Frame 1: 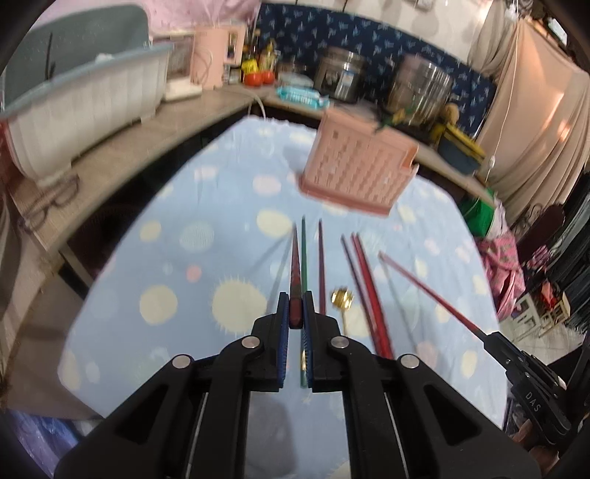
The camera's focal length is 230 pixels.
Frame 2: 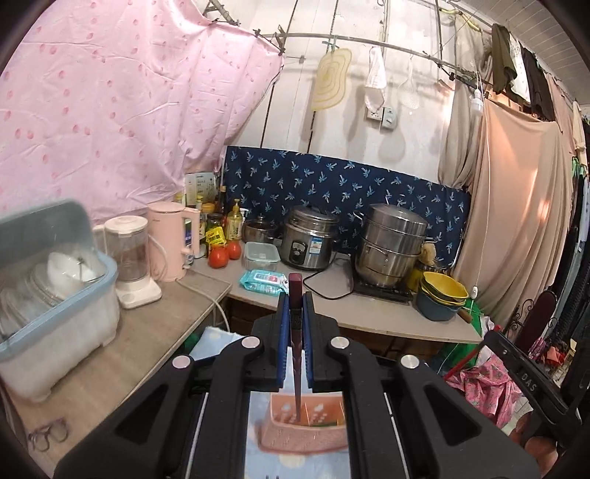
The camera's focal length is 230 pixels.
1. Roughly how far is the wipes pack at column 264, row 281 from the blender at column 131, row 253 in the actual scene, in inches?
18.0
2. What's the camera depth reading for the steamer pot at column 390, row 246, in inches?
33.1
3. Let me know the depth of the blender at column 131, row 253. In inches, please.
19.8
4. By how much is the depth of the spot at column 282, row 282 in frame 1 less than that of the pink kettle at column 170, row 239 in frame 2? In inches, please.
14.2
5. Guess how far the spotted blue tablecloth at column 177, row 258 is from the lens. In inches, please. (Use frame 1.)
9.8
